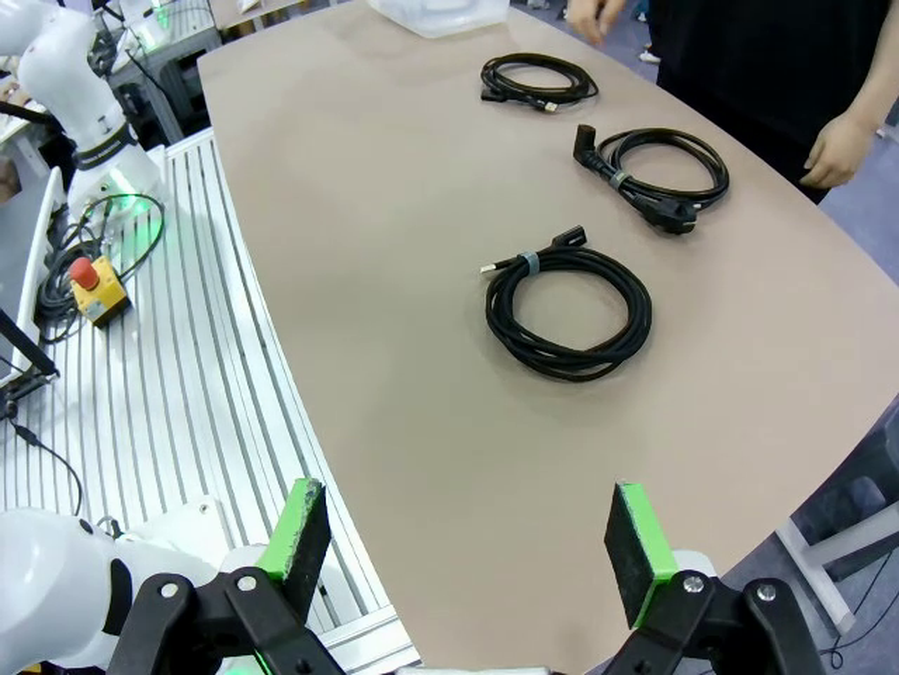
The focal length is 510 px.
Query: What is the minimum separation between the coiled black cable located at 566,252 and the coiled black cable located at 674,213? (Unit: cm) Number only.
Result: 6.2
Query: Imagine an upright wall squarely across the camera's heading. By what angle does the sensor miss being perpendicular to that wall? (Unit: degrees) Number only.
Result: 35
